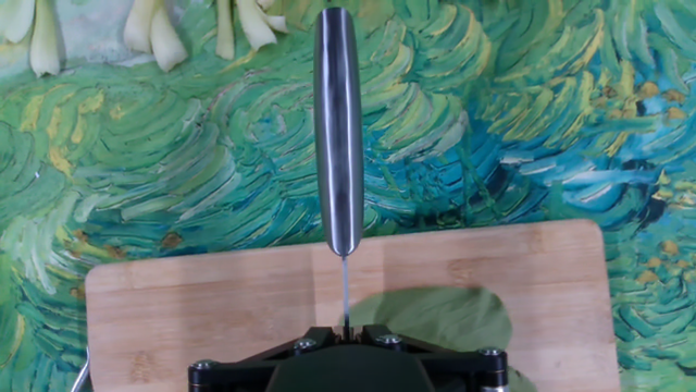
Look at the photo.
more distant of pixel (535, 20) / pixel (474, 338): pixel (535, 20)
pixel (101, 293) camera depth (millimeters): 249
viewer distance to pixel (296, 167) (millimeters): 260
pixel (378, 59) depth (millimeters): 262
